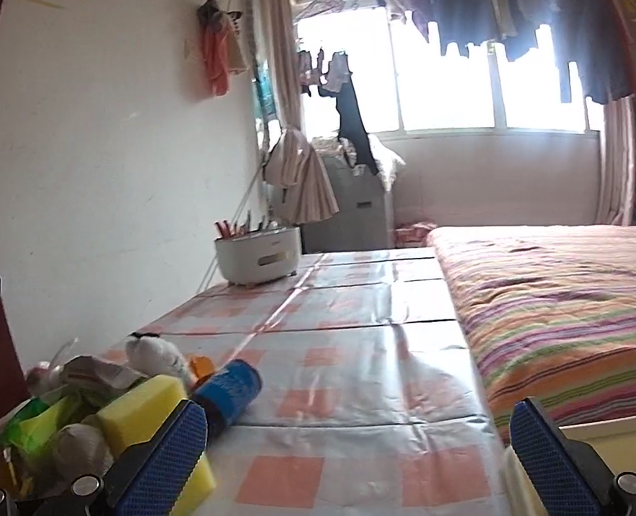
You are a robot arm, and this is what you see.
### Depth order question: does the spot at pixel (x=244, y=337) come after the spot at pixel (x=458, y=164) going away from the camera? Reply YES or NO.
NO

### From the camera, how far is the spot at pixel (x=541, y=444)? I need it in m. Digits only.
0.08

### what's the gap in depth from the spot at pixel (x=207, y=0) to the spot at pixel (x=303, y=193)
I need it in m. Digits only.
0.77

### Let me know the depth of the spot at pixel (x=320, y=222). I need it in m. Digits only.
2.32

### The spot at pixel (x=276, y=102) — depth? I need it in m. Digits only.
1.91

